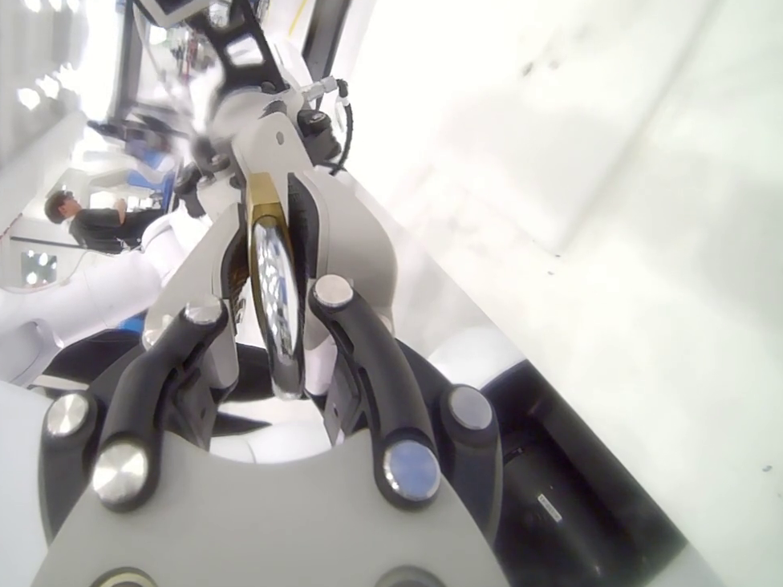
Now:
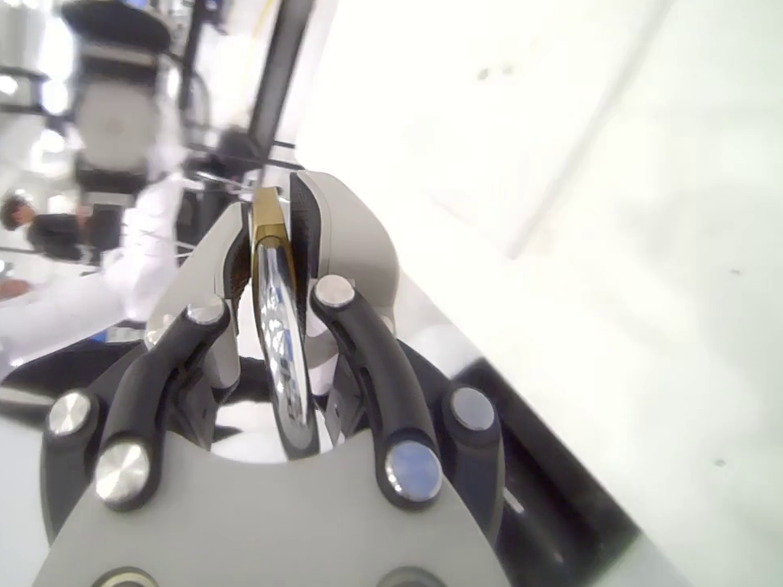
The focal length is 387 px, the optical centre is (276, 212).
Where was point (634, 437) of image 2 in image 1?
[683, 443]
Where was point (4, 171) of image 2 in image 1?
[50, 167]
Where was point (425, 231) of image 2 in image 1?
[465, 228]
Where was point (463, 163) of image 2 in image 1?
[506, 159]
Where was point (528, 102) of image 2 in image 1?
[576, 96]
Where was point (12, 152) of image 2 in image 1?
[57, 150]
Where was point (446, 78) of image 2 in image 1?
[489, 72]
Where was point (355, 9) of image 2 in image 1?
[394, 4]
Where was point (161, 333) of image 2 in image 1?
on the gripper
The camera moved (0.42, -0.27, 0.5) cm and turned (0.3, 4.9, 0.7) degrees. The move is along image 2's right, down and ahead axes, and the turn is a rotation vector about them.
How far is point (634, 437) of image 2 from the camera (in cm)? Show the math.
Same point in image 1: (683, 443)
Lens distortion: too large to triangulate
Depth by eye ≈ 19.2 cm
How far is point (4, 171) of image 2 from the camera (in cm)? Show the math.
Same point in image 1: (50, 167)
Lens distortion: small
With the camera's turn undone = (50, 167) rotated by (-0.3, -4.9, -0.7) degrees = (3, 170)
Parallax in x = 3 - 4 = -1 px, too small to triangulate
Depth by eye ≈ 503.3 cm
